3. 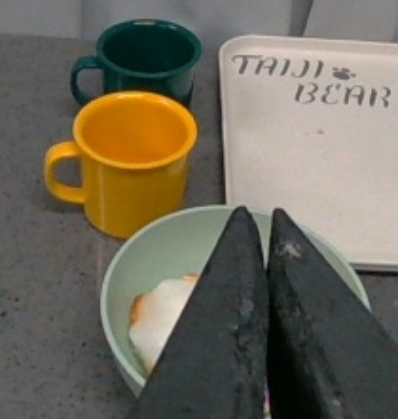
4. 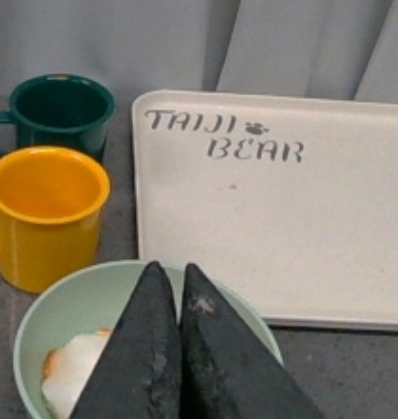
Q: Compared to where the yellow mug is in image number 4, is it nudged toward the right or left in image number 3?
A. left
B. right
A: B. right
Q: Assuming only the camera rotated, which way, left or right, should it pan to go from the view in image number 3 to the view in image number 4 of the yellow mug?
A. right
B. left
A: A. right
